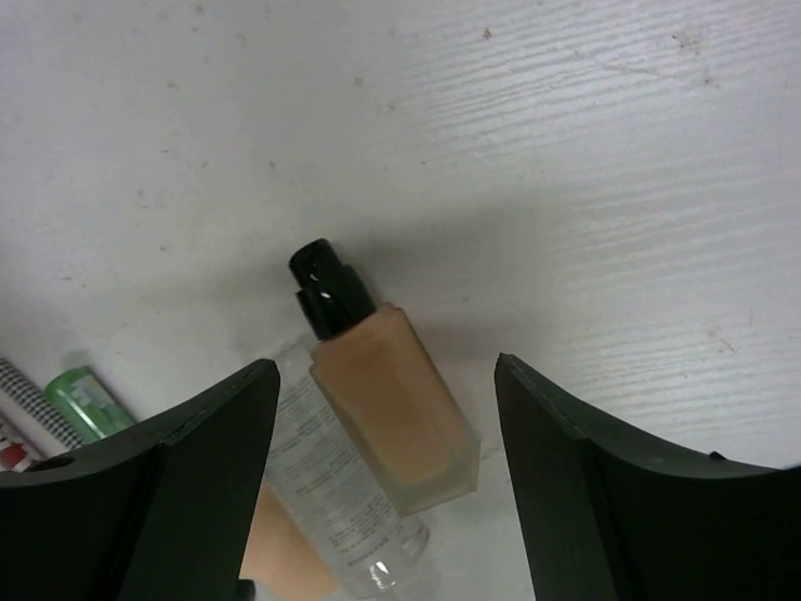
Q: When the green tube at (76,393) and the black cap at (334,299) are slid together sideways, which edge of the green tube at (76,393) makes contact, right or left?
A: Right
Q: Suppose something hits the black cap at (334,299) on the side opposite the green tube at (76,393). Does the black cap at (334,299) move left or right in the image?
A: Left
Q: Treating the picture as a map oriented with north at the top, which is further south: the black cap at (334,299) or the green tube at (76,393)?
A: The green tube
